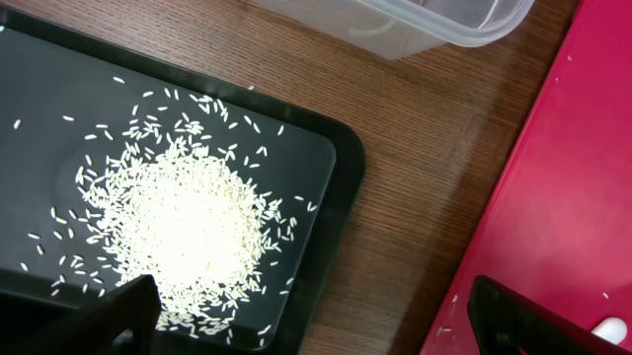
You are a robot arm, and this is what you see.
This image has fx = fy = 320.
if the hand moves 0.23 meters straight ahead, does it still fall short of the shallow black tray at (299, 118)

no

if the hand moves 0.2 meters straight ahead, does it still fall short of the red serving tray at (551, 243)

no

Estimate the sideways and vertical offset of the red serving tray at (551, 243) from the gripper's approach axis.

Shift 0.180 meters right and 0.078 meters down.

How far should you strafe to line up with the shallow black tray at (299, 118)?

Best guess: 0.010 meters left.

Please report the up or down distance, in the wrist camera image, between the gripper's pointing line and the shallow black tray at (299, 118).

Should be 0.016 meters up.

